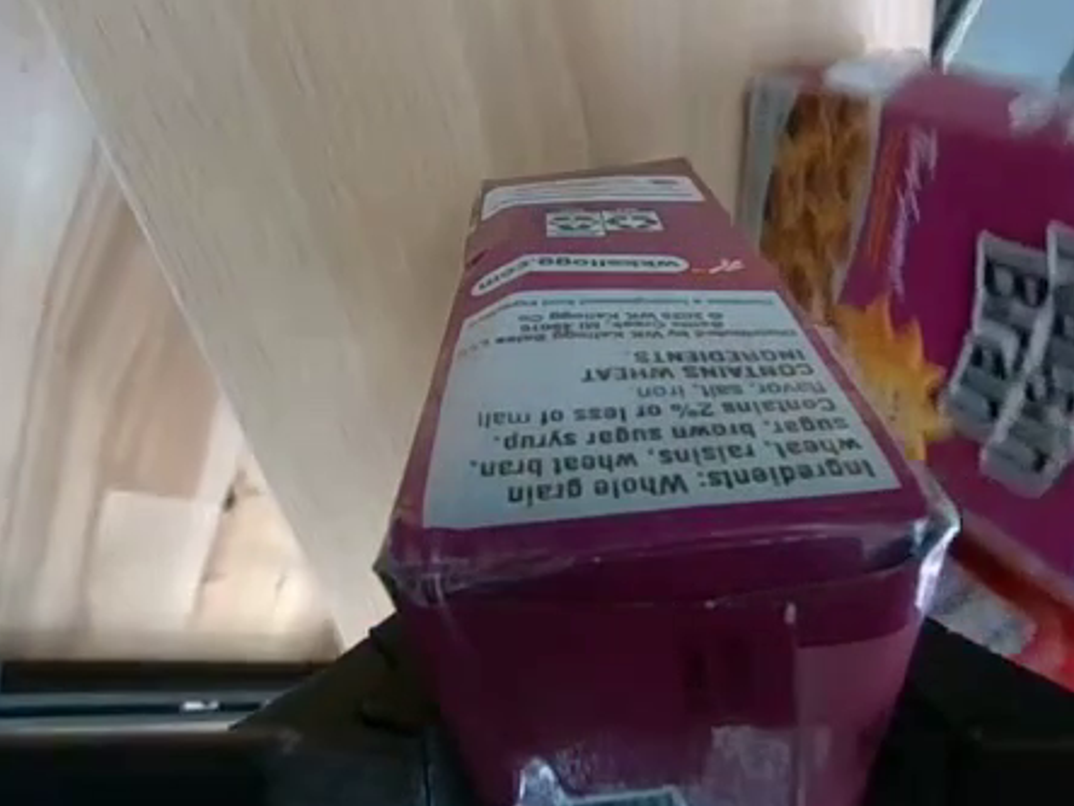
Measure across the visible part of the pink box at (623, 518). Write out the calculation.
True size ~ 4.1 cm
Opposite edges: (409, 461), (921, 598)
Apparent size = sqrt((921 - 409)**2 + (598 - 461)**2) = 530 px
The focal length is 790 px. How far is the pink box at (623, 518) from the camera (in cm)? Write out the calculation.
Distance = focal length * true size / apparent size = 790 * 4.1 / 530 = 6.1 cm
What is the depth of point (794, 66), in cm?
19.0
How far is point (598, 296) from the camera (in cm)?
8.7
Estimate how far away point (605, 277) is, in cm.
9.2
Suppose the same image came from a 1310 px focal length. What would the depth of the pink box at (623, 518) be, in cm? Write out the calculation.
Distance = focal length * true size / apparent size = 1310 * 4.1 / 530 = 10.1 cm
